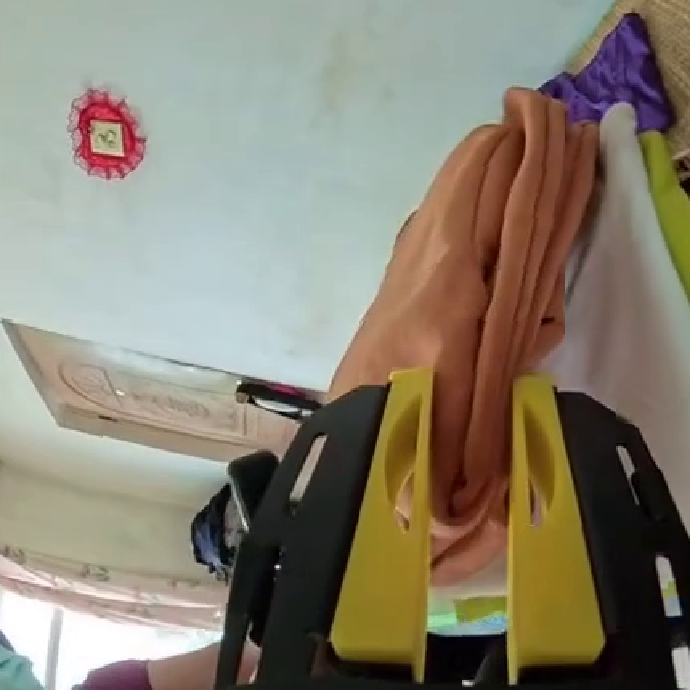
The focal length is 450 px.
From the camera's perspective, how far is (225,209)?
1310 mm

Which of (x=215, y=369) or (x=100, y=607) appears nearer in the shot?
(x=215, y=369)

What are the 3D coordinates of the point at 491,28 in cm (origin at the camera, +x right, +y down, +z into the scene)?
(26.9, -69.7, 81.1)

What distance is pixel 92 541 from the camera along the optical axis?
3145 mm

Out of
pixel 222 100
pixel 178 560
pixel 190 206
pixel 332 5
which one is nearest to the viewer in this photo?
pixel 332 5

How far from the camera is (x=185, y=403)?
7.613 feet

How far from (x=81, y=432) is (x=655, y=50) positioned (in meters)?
3.197

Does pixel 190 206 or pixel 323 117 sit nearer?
pixel 323 117

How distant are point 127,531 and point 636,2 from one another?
4.066m

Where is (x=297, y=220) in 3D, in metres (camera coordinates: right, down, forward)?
(-0.148, -0.361, 1.315)

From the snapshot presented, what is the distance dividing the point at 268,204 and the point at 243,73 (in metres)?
0.385

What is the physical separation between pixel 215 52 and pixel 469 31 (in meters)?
0.575

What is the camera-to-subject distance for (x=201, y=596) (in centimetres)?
304.7

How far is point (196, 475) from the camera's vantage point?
9.733 feet

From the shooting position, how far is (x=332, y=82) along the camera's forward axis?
3.211 feet

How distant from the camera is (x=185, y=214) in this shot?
1.336 m

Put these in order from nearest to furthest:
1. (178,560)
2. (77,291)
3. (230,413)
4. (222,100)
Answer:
(222,100)
(77,291)
(230,413)
(178,560)

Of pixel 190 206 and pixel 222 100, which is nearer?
pixel 222 100

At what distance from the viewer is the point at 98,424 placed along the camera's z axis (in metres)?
2.648

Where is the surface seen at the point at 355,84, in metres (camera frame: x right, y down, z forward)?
(-0.006, -0.606, 0.974)

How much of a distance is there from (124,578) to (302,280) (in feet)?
9.518

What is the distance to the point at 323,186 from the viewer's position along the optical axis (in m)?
1.213

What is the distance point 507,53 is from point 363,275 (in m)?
0.793
